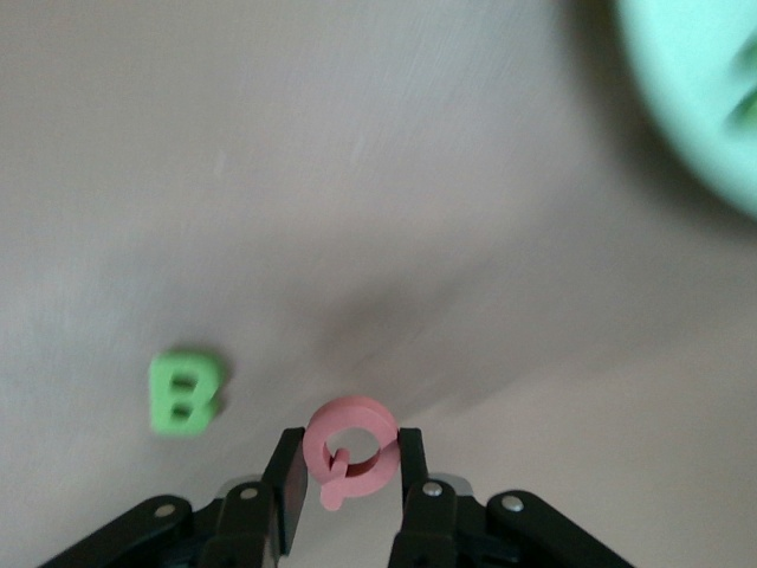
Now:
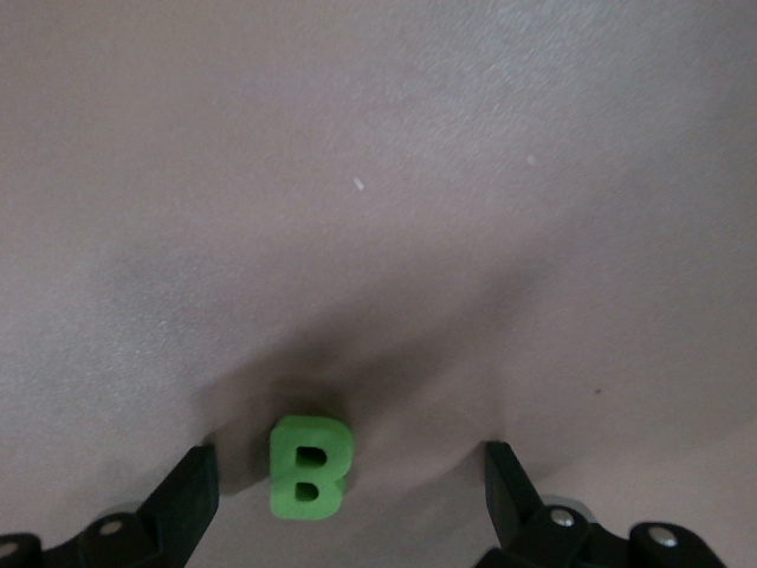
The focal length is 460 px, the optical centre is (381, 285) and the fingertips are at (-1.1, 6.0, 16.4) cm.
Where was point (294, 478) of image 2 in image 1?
[170, 401]
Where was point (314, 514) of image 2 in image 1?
[187, 429]
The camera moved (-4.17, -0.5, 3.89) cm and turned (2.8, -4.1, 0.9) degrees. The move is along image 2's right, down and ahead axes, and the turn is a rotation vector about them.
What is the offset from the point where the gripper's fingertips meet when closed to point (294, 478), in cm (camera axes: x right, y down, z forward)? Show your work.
Match in image 1: (170, 401)
Lens distortion: small
With the camera's turn undone = (170, 401) rotated by (-2.8, 4.1, -0.9) degrees = (208, 424)
Parallax in x = 208 - 294 = -86 px
Pixels from centre = 208 - 381 = -173 px
Depth = (focal length · move right - pixels from centre · move ahead) / parallax = (460 · (-4.17) - (-173) · 3.89) / (-86) = (-1918.2 - (-672.97)) / (-86) = -1245.23 / (-86) = 14.5 cm
Right of the camera = (x - centre x) · depth / focal length = (294 - 381) · 14.5 / 460 = -2.7 cm
Down from the camera = (y - centre y) · depth / focal length = (478 - 285) · 14.5 / 460 = 6.1 cm
Offset = (right, down, depth) - fingertips = (-2.7, 6.1, 14.5) - (-1.1, 6.0, 16.4) = (-1.6, 0.1, -1.9) cm
Would the fingertips close on that exact spot? yes
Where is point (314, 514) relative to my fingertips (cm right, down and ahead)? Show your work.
Match in image 1: (187, 429)
Lens distortion: small
With the camera's turn undone = (187, 429) rotated by (-2.8, 4.1, -0.9) degrees = (224, 453)
Parallax in x = 224 - 314 = -90 px
Pixels from centre = 224 - 381 = -157 px
Depth = (focal length · move right - pixels from centre · move ahead) / parallax = (460 · (-4.17) - (-157) · 3.89) / (-90) = (-1918.2 - (-610.73)) / (-90) = -1307.47 / (-90) = 14.5 cm
Right of the camera = (x - centre x) · depth / focal length = (314 - 381) · 14.5 / 460 = -2.1 cm
Down from the camera = (y - centre y) · depth / focal length = (514 - 285) · 14.5 / 460 = 7.2 cm
Offset = (right, down, depth) - fingertips = (-2.1, 7.2, 14.5) - (-1.1, 6.0, 16.4) = (-1.0, 1.2, -1.9) cm
Would the fingertips close on that exact spot? maybe
